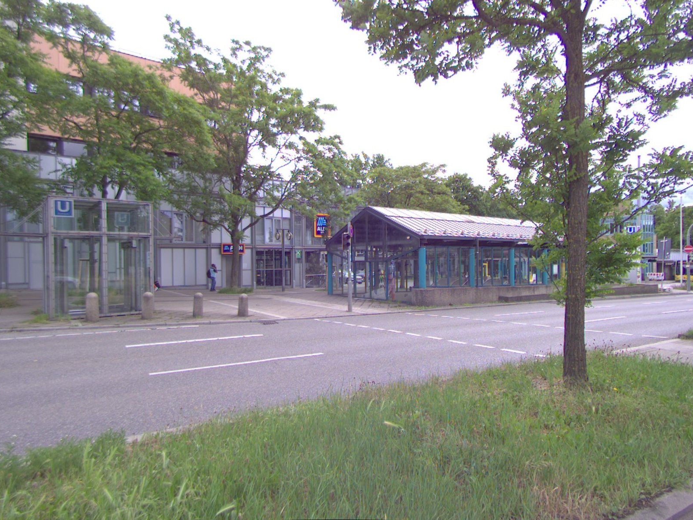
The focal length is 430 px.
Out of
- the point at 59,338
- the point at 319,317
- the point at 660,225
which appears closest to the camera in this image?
the point at 59,338

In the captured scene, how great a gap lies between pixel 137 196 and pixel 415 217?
12441mm

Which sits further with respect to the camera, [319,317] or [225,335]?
[319,317]

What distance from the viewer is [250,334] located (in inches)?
385

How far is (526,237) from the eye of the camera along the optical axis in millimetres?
4949

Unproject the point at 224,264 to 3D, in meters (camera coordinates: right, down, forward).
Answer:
(-8.85, 0.31, 30.81)

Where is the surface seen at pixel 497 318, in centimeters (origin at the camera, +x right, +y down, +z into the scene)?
(449, 169, 1274)

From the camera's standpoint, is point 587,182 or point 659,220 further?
point 659,220

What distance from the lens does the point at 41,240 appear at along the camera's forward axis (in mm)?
12639

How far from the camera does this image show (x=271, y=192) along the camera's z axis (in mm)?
27833

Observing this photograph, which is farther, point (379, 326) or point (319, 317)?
point (319, 317)

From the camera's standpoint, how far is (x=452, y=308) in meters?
16.9

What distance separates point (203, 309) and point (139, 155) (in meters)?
6.09

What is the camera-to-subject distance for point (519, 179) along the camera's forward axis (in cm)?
552

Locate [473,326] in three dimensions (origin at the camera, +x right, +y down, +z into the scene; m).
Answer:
(3.26, 1.65, 10.97)

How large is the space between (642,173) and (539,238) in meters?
1.36

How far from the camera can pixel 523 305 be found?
60.2 ft

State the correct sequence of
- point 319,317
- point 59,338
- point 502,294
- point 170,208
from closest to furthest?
point 59,338 < point 319,317 < point 502,294 < point 170,208

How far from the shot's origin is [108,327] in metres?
11.2

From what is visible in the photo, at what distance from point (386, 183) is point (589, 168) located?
96.9 ft

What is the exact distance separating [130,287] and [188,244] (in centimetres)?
1495

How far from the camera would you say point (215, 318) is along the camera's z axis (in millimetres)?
12963

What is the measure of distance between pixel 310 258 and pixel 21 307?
2667 centimetres
